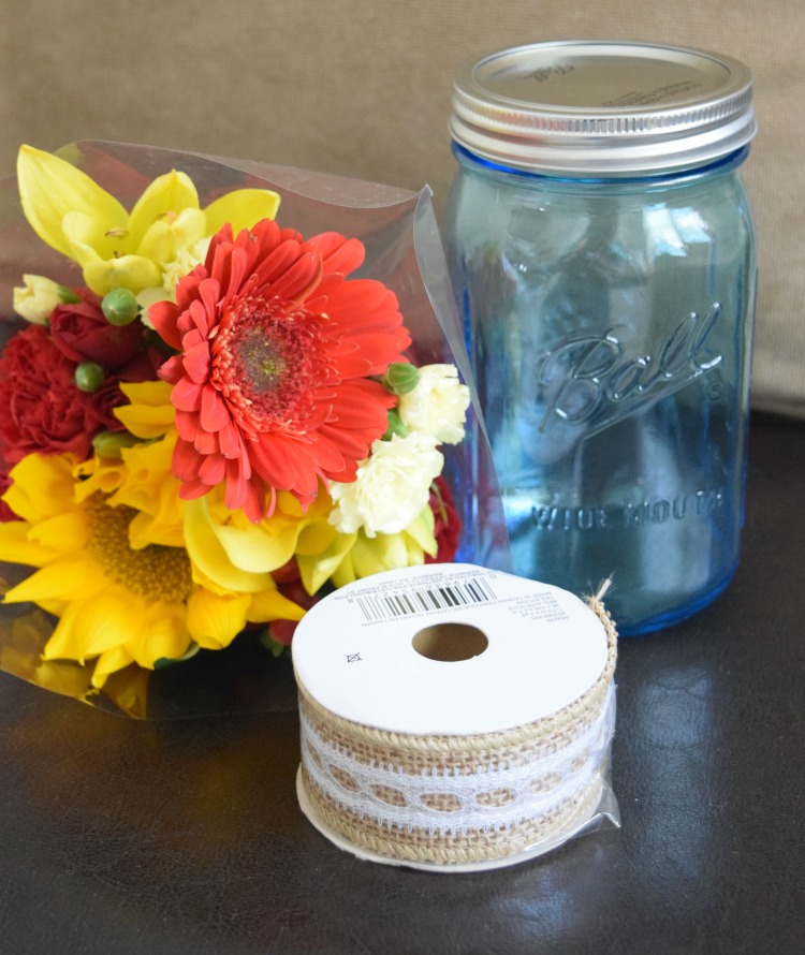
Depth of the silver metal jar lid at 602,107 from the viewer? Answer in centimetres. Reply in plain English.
The range from the camera to the silver metal jar lid at 602,107 is 54.8 cm.
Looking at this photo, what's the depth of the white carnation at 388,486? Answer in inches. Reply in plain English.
The estimated depth of the white carnation at 388,486 from the camera is 21.4 in.
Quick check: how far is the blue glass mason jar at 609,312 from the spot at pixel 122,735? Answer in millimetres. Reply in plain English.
A straight line from the blue glass mason jar at 609,312 to the spot at pixel 122,735 would be 198 mm long.
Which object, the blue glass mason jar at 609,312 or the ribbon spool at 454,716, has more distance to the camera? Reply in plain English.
From the camera's viewpoint, the farther of the blue glass mason jar at 609,312 and the ribbon spool at 454,716 is the blue glass mason jar.
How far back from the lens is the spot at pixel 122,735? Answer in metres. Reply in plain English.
The spot at pixel 122,735 is at a depth of 0.571 m.
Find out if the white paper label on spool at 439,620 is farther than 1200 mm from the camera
No.
